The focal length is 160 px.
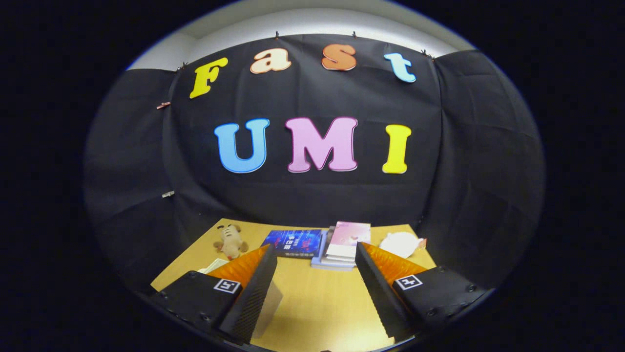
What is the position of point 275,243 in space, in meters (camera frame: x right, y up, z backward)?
(-0.178, -0.306, -0.636)

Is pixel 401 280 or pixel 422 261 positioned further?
pixel 422 261

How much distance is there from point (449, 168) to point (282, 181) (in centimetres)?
101.9

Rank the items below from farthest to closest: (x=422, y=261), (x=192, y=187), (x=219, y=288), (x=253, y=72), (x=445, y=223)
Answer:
1. (x=192, y=187)
2. (x=445, y=223)
3. (x=253, y=72)
4. (x=422, y=261)
5. (x=219, y=288)

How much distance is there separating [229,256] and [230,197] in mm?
484

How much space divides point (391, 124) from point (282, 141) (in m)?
0.587

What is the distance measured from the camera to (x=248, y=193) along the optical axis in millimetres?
899

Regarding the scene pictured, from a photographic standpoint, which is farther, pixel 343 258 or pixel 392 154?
pixel 392 154

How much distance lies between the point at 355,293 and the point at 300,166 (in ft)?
2.340

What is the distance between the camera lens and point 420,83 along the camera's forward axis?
61.2 centimetres

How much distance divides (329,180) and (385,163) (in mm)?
333

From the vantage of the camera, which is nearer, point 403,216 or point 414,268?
point 414,268

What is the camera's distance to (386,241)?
1.833 ft

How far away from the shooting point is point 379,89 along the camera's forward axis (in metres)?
0.664

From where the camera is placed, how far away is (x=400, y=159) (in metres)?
0.807

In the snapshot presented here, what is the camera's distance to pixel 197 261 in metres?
0.495

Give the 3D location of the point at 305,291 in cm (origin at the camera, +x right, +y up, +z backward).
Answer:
(-3.6, -42.7, -42.4)

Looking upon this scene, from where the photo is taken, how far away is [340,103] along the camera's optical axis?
2.316 feet

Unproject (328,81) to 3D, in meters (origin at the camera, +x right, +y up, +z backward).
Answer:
(0.062, 0.585, -0.662)

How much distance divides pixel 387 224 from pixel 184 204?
1.457m

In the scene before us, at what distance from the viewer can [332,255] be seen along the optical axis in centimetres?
52.6

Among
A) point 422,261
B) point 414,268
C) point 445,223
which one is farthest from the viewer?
point 445,223

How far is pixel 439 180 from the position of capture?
2.648ft
